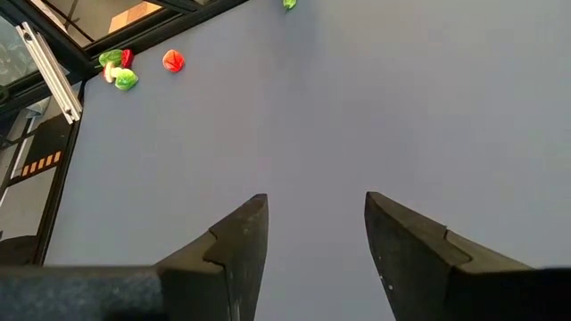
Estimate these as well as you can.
### So how far away from us is the spot at (x=101, y=74) in this picture? Give it in m.
0.483 m

### Camera distance of the spot at (x=54, y=140)? Give it in m.
0.424 m

### I need to know which is nearer the camera, the spot at (x=263, y=214) or the spot at (x=260, y=29).
the spot at (x=263, y=214)

### Give an estimate of the distance between the spot at (x=263, y=214) and the spot at (x=306, y=154). Give it in m.
0.181 m

### Where along the depth axis is the spot at (x=221, y=242), counting from the camera? Give it in m.
0.069 m

### Is the spot at (x=306, y=154) more than 0.14 m from where the picture was taken? (Y/N)
Y

### what depth is the spot at (x=353, y=60) at
Give it in m.
0.311 m

